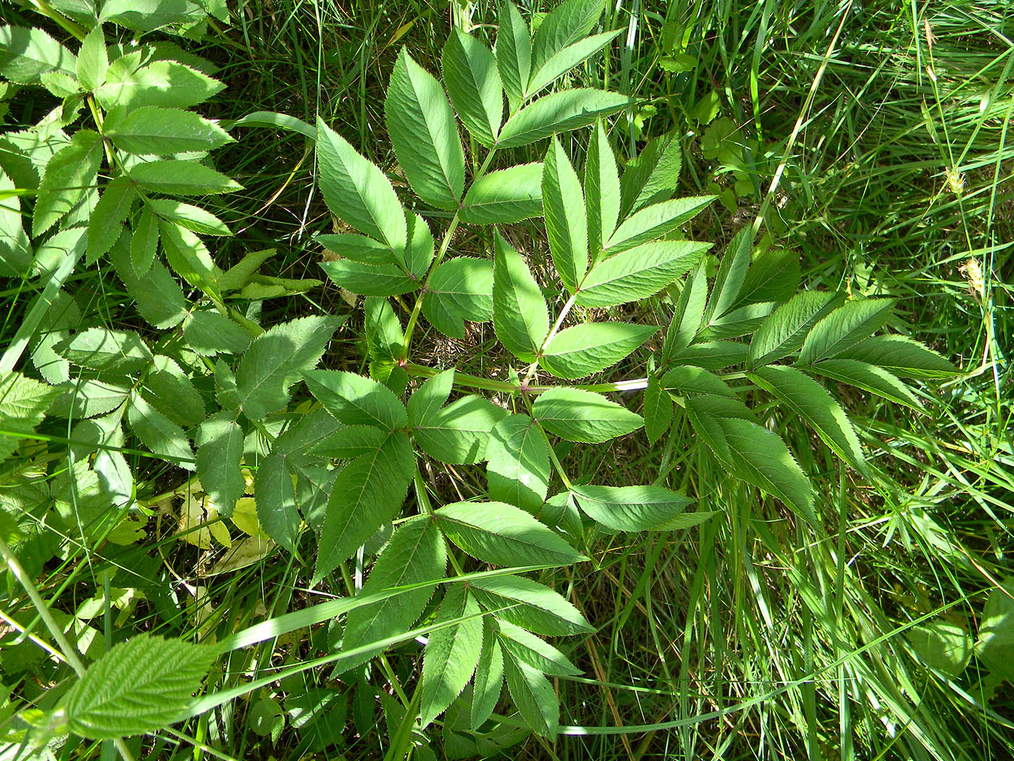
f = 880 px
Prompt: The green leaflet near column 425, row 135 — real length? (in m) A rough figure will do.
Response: My estimate is 0.07 metres.

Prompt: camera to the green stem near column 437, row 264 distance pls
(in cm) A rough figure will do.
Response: Maybe 41 centimetres.

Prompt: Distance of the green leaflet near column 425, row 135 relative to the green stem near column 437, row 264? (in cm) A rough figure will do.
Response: roughly 6 centimetres

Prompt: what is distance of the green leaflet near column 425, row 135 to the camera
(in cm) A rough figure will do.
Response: Looks like 40 centimetres.

